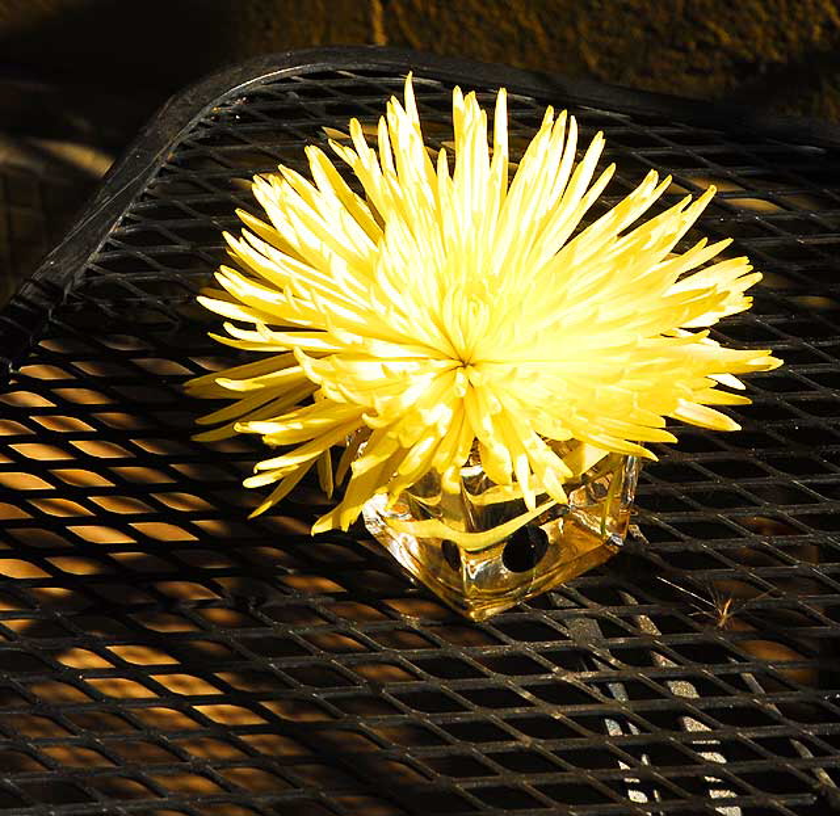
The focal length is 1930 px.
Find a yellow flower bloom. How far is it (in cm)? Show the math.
Location: (469, 314)
Endpoints: (227, 324), (747, 303)
Span in pixels = √((747 - 227)² + (324 - 303)²) = 520 px
True span ≈ 13.9 cm
Depth = focal length × true span / span in pixels = 1930 × 13.9 / 520 = 51.6 cm
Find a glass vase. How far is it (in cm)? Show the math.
Location: (512, 552)
Endpoints: (389, 550), (628, 518)
Span in pixels = √((628 - 389)² + (550 - 518)²) = 241 px
True span ≈ 6.8 cm
Depth = focal length × true span / span in pixels = 1930 × 6.8 / 241 = 54.5 cm
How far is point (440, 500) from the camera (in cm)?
52.2
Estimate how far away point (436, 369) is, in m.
0.504
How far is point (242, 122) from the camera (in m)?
0.701
